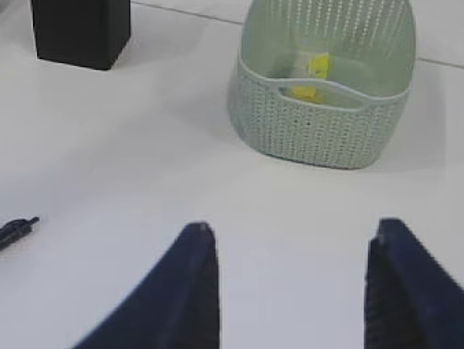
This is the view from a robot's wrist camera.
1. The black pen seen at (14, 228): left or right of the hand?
left
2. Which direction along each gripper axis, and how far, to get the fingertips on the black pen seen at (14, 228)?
7.7 inches to the left; 8.6 inches down; 12.5 inches forward
